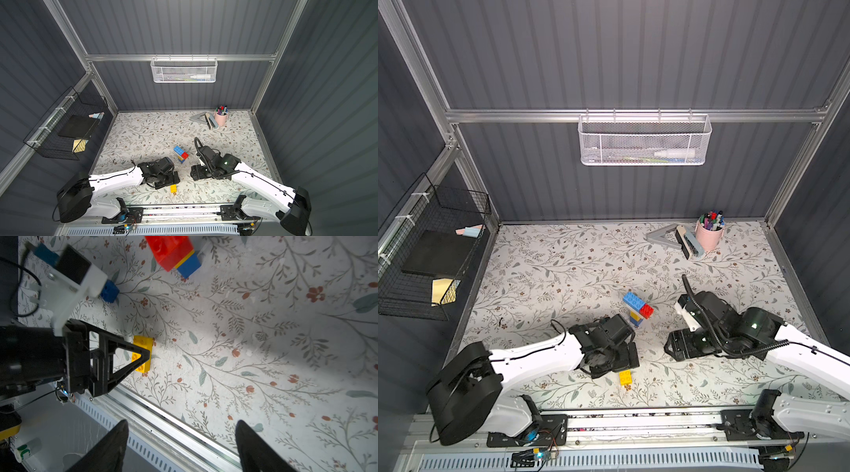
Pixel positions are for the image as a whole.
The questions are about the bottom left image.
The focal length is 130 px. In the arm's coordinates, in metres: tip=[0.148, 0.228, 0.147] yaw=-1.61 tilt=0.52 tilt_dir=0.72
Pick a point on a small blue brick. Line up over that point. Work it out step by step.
Small blue brick: at (109, 291)
Going straight down, the gripper lands at: (213, 376)
Offset right in the picture ≈ -0.203 m
Offset up in the picture ≈ 0.144 m
Picture right, in the arm's axes = (cos(yaw), sin(yaw)) = (cos(-1.61), sin(-1.61)) = (-0.039, -0.999)
Picture up, in the arm's axes = (-sin(yaw), cos(yaw)) = (0.999, -0.039)
Move = offset right × picture right + offset up × picture up = -0.203 × (-0.039, -0.999) + 0.144 × (0.999, -0.039) = (0.152, 0.197) m
Target = tip + move = (0.148, 0.228) + (0.152, 0.197) = (0.300, 0.425) m
Distance to move = √(0.152² + 0.197²) = 0.249 m
Lined up before moving (within 0.02 m)? 0.249 ≥ 0.02, so no
